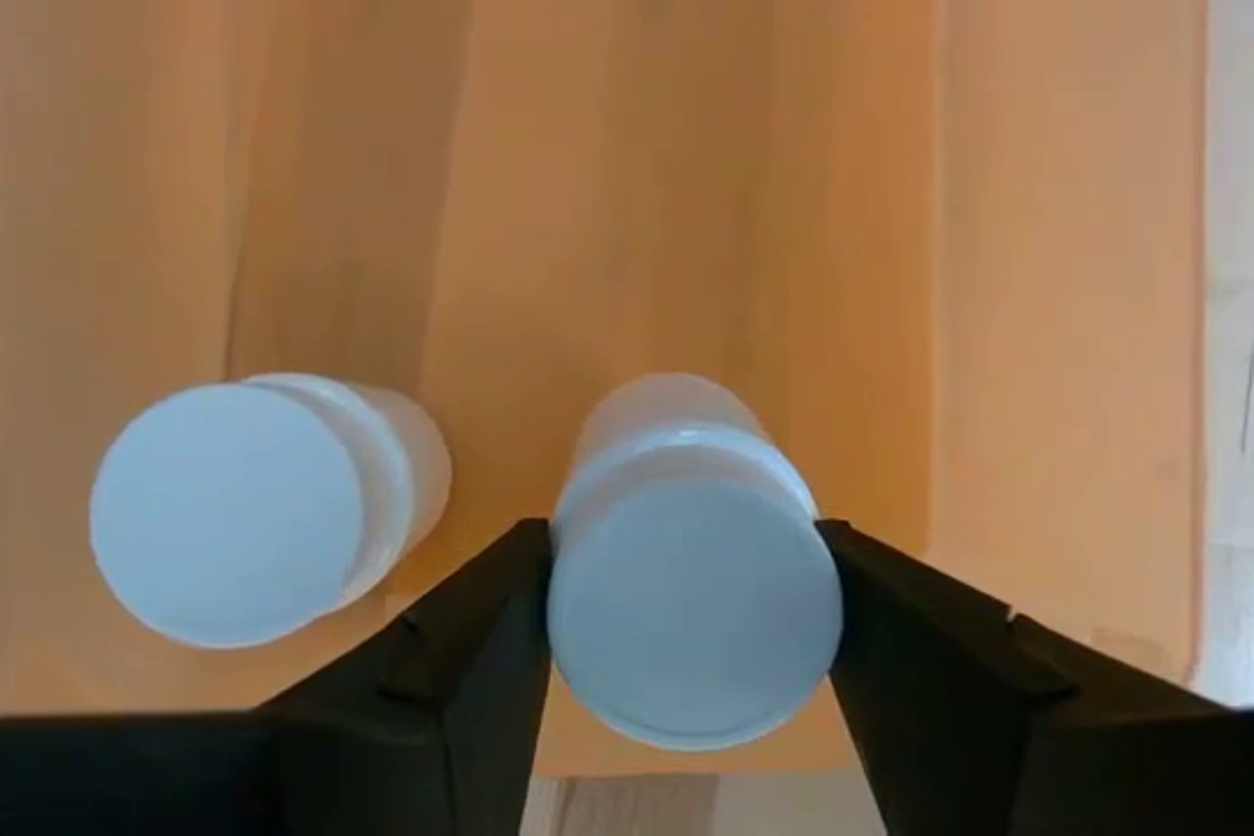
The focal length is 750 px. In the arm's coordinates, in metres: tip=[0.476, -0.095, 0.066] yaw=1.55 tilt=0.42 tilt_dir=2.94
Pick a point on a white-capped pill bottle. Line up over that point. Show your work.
White-capped pill bottle: at (690, 591)
Spot straight below the gripper: (693, 547)
Offset right in the picture ≈ -0.005 m
Offset up in the picture ≈ -0.002 m
Picture right, in the arm's axes = (cos(yaw), sin(yaw)) = (cos(1.55), sin(1.55)) = (0.021, 1.000)
Picture up, in the arm's axes = (-sin(yaw), cos(yaw)) = (-1.000, 0.021)
Move = offset right × picture right + offset up × picture up = -0.005 × (0.021, 1.000) + (-0.002) × (-1.000, 0.021) = (0.002, -0.005) m
Goal = tip + move = (0.476, -0.095) + (0.002, -0.005) = (0.478, -0.100) m
Length of the move = √(0.002² + (-0.005)²) = 0.005 m
Lined up to begin with (within 0.02 m)? 0.005 < 0.02, so yes
